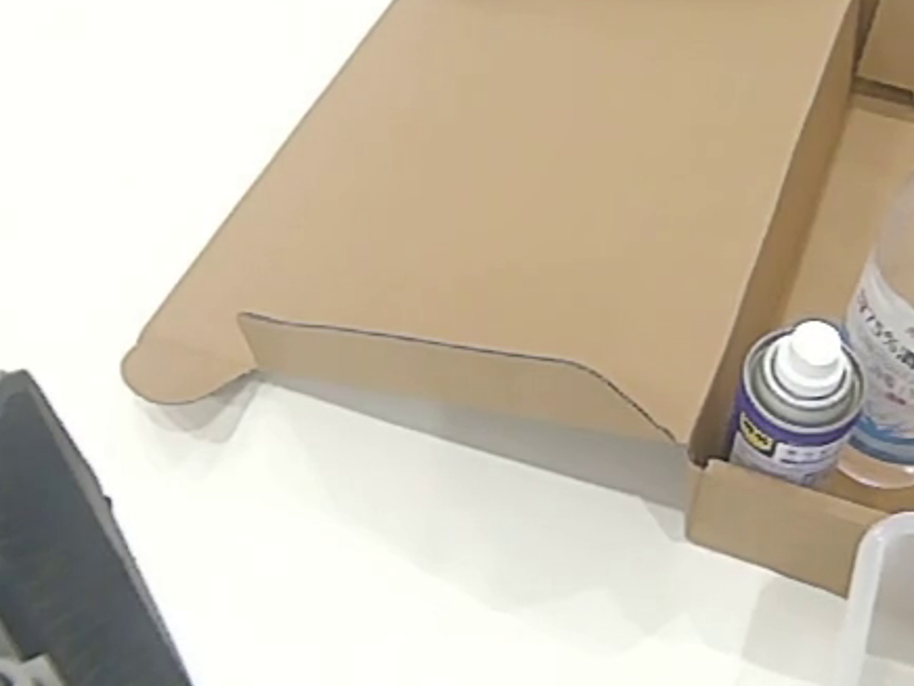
(1) Please check if the spray can's width goes beyond 3 in. True or false?
Solution: False.
(2) camera to the spray can distance pls
No need to be exact. Reply in plain English.
Solution: The estimated depth of the spray can from the camera is 13 in.
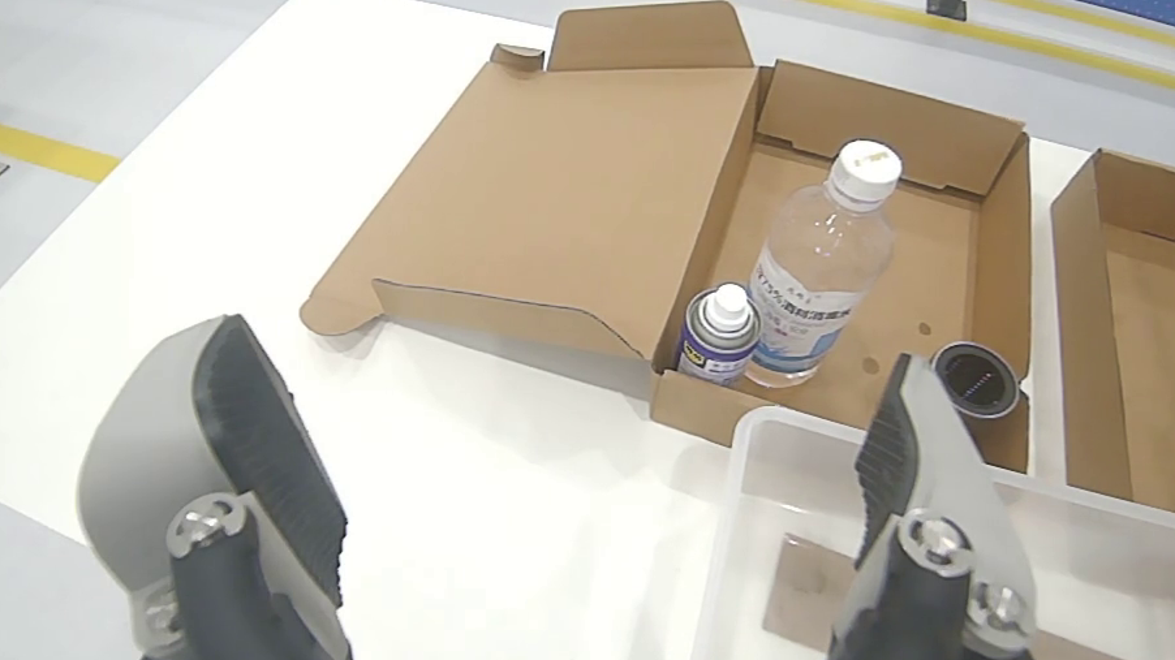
(3) Please check if the short spray can's width goes beyond 0.7 in. True or false?
Solution: True.
(4) camera to the cardboard box at (x=575, y=198) distance pls
No need to be exact. Reply in plain English.
Solution: The estimated depth of the cardboard box at (x=575, y=198) from the camera is 19 in.
